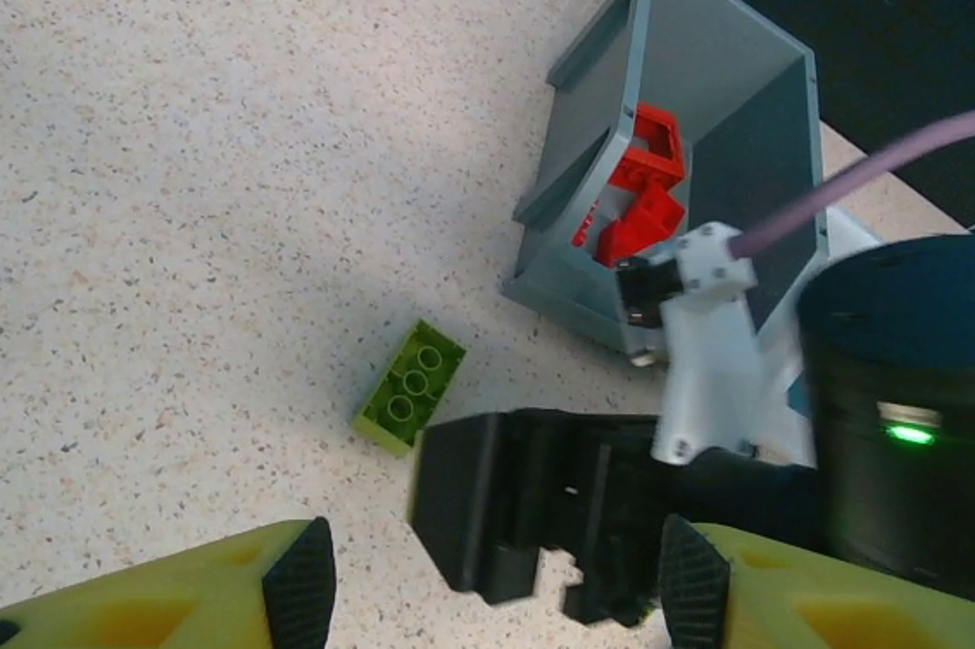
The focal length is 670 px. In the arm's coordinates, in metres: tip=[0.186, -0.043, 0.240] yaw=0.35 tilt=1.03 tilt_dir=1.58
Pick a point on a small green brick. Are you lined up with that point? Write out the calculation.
Small green brick: pixel (408, 394)
Where the gripper would land if it went straight down: (229, 614)
Offset right in the picture: about 0.064 m
Offset up in the picture: about 0.102 m
Picture right, in the arm's axes = (cos(yaw), sin(yaw)) = (cos(0.35), sin(0.35)) = (0.939, 0.343)
Picture up, in the arm's axes = (-sin(yaw), cos(yaw)) = (-0.343, 0.939)
Move = offset right * picture right + offset up * picture up = 0.064 * (0.939, 0.343) + 0.102 * (-0.343, 0.939) = (0.025, 0.118) m
Target = tip + move = (0.186, -0.043) + (0.025, 0.118) = (0.211, 0.075) m
Distance to move = sqrt(0.025^2 + 0.118^2) = 0.121 m
Lined up (within 0.02 m)? 0.121 >= 0.02, so no
